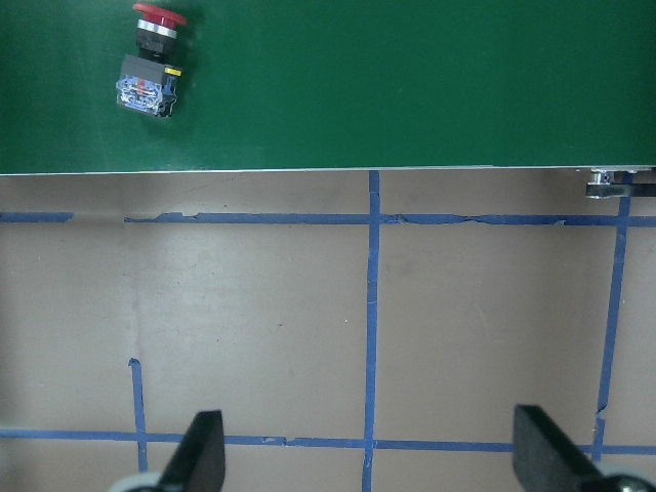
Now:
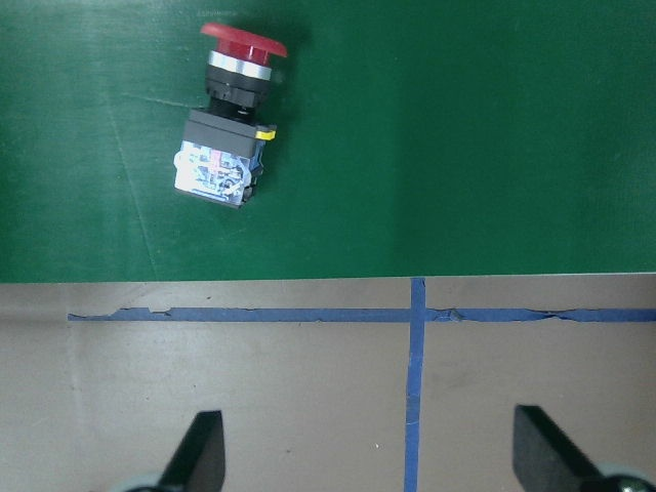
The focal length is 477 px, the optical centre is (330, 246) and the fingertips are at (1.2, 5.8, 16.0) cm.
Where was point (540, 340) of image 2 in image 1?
[464, 239]
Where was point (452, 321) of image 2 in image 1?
[399, 223]
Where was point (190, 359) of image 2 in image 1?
[210, 251]
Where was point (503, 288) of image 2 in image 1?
[435, 198]
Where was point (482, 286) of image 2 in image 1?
[420, 197]
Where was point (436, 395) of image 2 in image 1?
[389, 280]
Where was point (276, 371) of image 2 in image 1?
[272, 260]
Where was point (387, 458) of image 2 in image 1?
[354, 330]
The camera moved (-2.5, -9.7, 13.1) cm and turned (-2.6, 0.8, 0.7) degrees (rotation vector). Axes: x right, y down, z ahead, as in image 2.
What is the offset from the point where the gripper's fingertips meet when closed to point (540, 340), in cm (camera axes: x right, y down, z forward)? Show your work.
Same point in image 1: (464, 239)
Lens distortion: small
With the camera's turn undone = (464, 239) rotated by (2.6, -0.8, -0.7) degrees = (457, 216)
Shift in y = 216 − 340 = -124 px
Pixels from centre = 216 − 246 = -30 px
Depth = (focal length × move down − pixels from centre × move ahead) / shift = (477 × (-9.7) − (-30) × 13.1) / (-124) = (-4626.9 − (-393)) / (-124) = -4233.9 / (-124) = 34.1 cm
Right of the camera = (x − centre x) × depth / focal length = (540 − 330) × 34.1 / 477 = 15.0 cm
Down from the camera = (y − centre y) × depth / focal length = (340 − 246) × 34.1 / 477 = 6.7 cm
Offset = (right, down, depth) − fingertips = (15.0, 6.7, 34.1) − (1.2, 5.8, 16.0) = (13.8, 0.9, 18.1) cm
Would the fingertips close on that exact spot? no
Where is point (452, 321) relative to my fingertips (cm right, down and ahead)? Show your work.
Same point in image 1: (399, 223)
Lens distortion: small
With the camera's turn undone = (399, 223) rotated by (2.6, -0.8, -0.7) degrees = (392, 201)
Shift in y = 201 − 321 = -120 px
Pixels from centre = 201 − 246 = -45 px
Depth = (focal length × move down − pixels from centre × move ahead) / shift = (477 × (-9.7) − (-45) × 13.1) / (-120) = (-4626.9 − (-589.5)) / (-120) = -4037.4 / (-120) = 33.6 cm
Right of the camera = (x − centre x) × depth / focal length = (452 − 330) × 33.6 / 477 = 8.6 cm
Down from the camera = (y − centre y) × depth / focal length = (321 − 246) × 33.6 / 477 = 5.3 cm
Offset = (right, down, depth) − fingertips = (8.6, 5.3, 33.6) − (1.2, 5.8, 16.0) = (7.4, -0.5, 17.6) cm
Would the fingertips close on that exact spot? no
